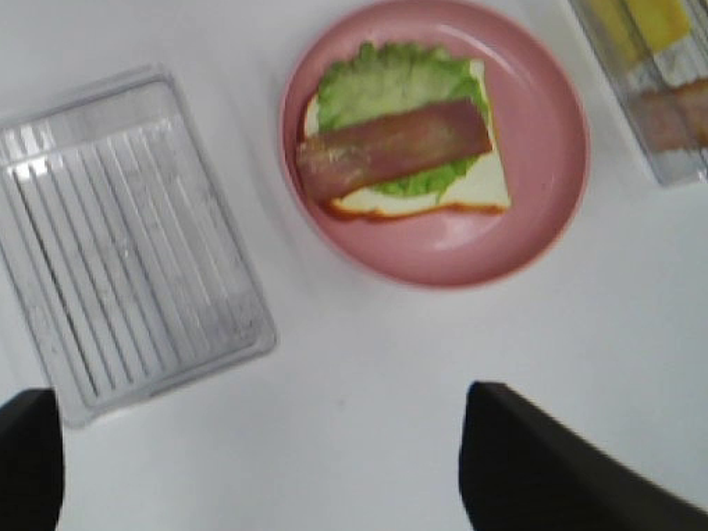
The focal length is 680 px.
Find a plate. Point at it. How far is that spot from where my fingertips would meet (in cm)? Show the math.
Where the fingertips would meet: pixel (259, 433), depth ≈ 12.1 cm
Plate: pixel (541, 174), depth ≈ 47.6 cm
Forward = object depth − fingertip depth = 47.6 − 12.1 = 35.5 cm
Right of the fingertips ≈ 19.4 cm
Down from the fingertips ≈ -8.6 cm
Total distance = √(forward² + right² + down²) = √(35.5² + 19.4² + (-8.6)²) = 41.4 cm
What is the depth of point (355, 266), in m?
0.46
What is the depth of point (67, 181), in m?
0.46
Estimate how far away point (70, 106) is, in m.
0.47
